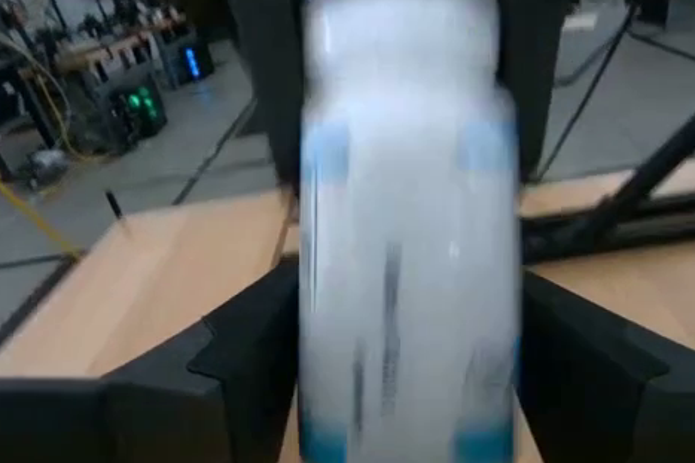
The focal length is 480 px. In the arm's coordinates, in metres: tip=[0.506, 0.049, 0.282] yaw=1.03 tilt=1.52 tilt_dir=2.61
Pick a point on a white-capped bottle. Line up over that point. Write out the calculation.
White-capped bottle: at (408, 186)
Going straight down, the gripper lands at: (394, 289)
Error right in the image ≈ 0.006 m
Error up in the image ≈ -0.028 m, ignoring height (the point only appears above the landing spot because of the viewpoint)
Image right, in the arm's axes = (cos(yaw), sin(yaw)) = (cos(1.03), sin(1.03)) = (0.515, 0.857)
Image up, in the arm's axes = (-sin(yaw), cos(yaw)) = (-0.857, 0.515)
Move = error right × image right + error up × image up = 0.006 × (0.515, 0.857) + (-0.028) × (-0.857, 0.515) = (0.027, -0.009) m
Target = tip + move = (0.506, 0.049) + (0.027, -0.009) = (0.533, 0.040) m
Length of the move = √(0.027² + (-0.009)²) = 0.028 m
Lined up before the move (within 0.02 m)? 0.028 ≥ 0.02, so no
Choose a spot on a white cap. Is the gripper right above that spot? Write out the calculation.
White cap: at (401, 6)
Going straight down, the gripper lands at: (394, 289)
Error right in the image ≈ 0.010 m
Error up in the image ≈ -0.008 m, ignoring height (the point only appears above the landing spot because of the viewpoint)
Image right, in the arm's axes = (cos(yaw), sin(yaw)) = (cos(1.03), sin(1.03)) = (0.515, 0.857)
Image up, in the arm's axes = (-sin(yaw), cos(yaw)) = (-0.857, 0.515)
Move = error right × image right + error up × image up = 0.010 × (0.515, 0.857) + (-0.008) × (-0.857, 0.515) = (0.012, 0.004) m
Target = tip + move = (0.506, 0.049) + (0.012, 0.004) = (0.518, 0.053) m
Length of the move = √(0.012² + 0.004²) = 0.013 m
Lined up (within 0.02 m)? 0.013 < 0.02, so yes
